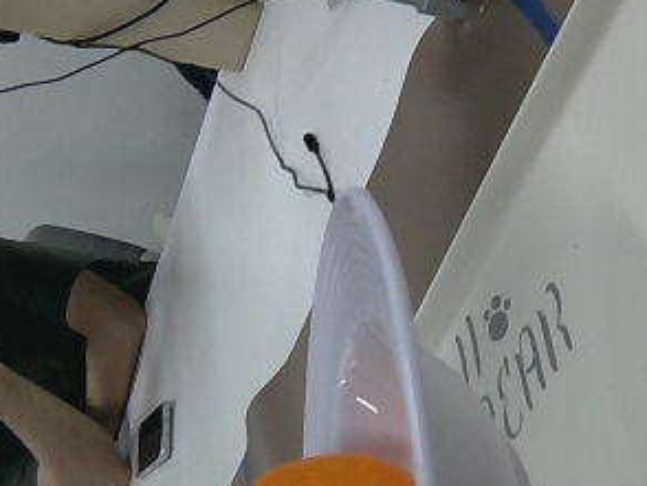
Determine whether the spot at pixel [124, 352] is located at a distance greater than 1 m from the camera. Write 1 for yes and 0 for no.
1

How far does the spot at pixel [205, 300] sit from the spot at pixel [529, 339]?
approximately 0.88 m

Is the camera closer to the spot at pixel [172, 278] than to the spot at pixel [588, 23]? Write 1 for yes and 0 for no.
0

